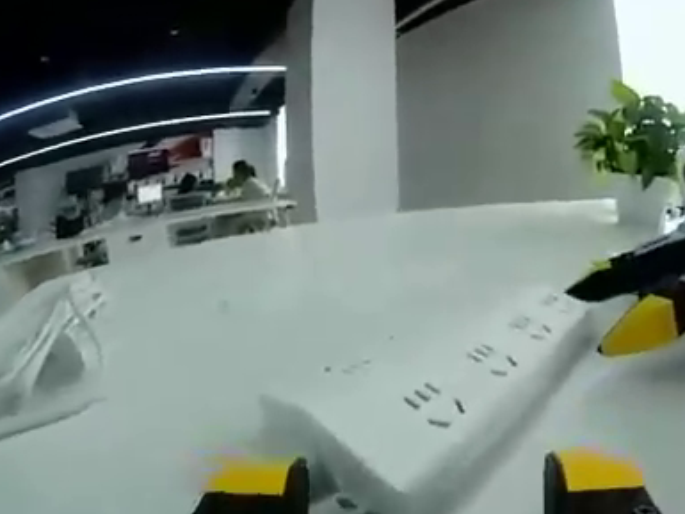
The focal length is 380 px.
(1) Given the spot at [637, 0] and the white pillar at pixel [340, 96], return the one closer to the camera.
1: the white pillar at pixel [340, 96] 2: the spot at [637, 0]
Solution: 2
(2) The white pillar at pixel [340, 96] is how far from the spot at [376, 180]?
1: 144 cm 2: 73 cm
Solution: 2
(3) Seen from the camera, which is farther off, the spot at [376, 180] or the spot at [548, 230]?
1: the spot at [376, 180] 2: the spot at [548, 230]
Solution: 1
